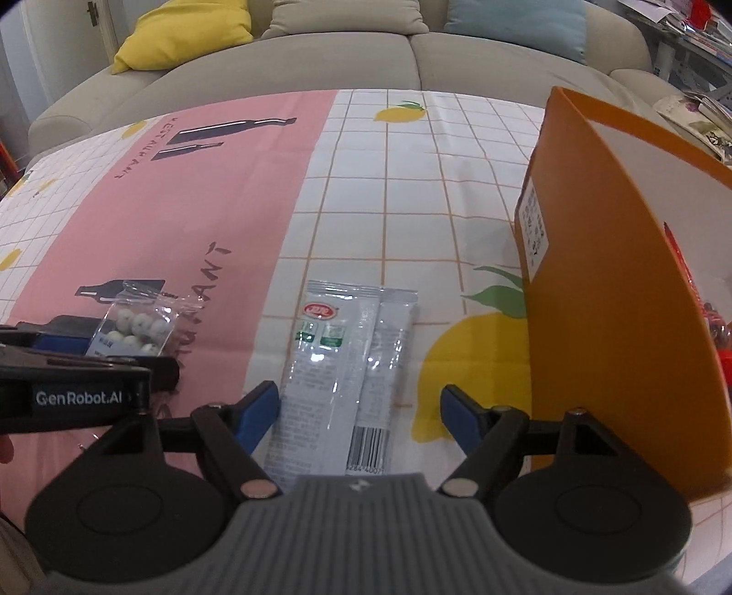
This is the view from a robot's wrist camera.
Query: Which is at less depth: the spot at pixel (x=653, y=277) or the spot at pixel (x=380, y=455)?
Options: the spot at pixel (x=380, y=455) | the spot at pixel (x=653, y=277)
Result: the spot at pixel (x=653, y=277)
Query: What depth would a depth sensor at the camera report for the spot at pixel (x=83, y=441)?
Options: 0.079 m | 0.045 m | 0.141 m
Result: 0.141 m
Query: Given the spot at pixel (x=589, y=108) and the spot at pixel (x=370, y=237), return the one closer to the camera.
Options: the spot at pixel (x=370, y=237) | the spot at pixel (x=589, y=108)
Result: the spot at pixel (x=589, y=108)
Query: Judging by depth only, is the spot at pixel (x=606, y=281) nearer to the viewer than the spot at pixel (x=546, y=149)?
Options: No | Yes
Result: Yes
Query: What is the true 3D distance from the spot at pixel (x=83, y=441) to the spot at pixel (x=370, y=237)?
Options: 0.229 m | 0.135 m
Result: 0.229 m
